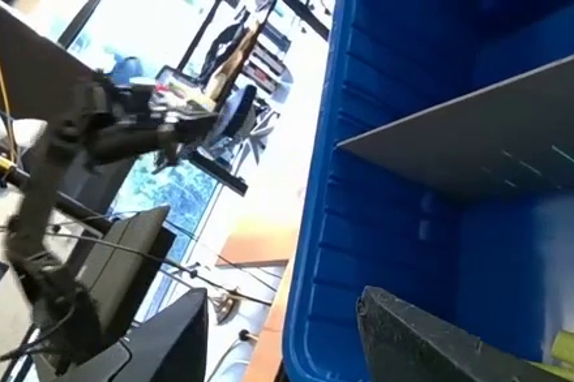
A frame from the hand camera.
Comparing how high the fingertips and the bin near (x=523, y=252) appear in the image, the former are lower.
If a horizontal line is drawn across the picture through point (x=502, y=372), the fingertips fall above it.
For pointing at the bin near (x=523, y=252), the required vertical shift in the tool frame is down.
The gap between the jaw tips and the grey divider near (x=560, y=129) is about 12in.
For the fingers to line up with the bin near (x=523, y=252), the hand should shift 10in right.
